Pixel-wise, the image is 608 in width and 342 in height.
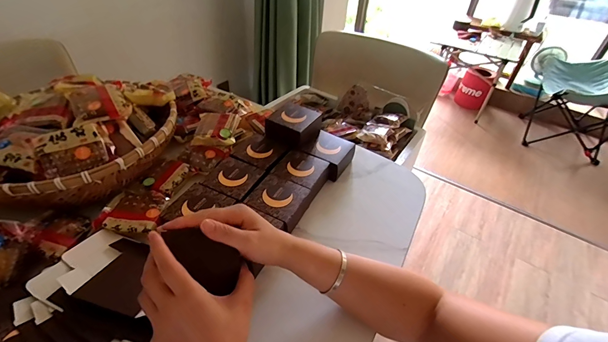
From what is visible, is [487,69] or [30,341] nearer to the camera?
[30,341]

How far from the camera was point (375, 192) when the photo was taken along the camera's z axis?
60.7 cm

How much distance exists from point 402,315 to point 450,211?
128.0 centimetres

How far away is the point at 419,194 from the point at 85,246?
56.4cm

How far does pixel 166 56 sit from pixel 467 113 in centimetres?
193.7

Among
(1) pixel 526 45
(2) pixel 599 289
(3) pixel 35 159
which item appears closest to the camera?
(3) pixel 35 159

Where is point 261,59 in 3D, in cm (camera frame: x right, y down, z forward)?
(-20.9, -54.6, 152.3)

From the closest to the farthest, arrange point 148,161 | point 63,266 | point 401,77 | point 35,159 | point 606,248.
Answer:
point 63,266 → point 35,159 → point 148,161 → point 401,77 → point 606,248

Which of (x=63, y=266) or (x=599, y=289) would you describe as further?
(x=599, y=289)

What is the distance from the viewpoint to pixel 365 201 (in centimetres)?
59.1

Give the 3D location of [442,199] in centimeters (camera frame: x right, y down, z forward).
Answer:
(69.9, 14.5, 157.4)

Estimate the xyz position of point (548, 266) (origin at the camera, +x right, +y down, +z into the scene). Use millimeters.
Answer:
(1058, 413, 1349)

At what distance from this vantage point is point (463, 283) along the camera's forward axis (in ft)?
4.240

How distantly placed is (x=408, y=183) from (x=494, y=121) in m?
1.822

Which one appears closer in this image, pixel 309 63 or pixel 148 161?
pixel 148 161

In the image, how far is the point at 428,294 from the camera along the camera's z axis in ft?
1.305

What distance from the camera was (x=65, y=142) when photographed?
0.463 metres

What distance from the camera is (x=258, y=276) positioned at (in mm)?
464

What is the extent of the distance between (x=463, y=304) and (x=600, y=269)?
4.839ft

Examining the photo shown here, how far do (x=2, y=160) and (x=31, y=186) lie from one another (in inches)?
2.57

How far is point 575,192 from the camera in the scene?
1.664 m

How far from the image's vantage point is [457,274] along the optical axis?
1.319m

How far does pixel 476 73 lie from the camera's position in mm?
2118
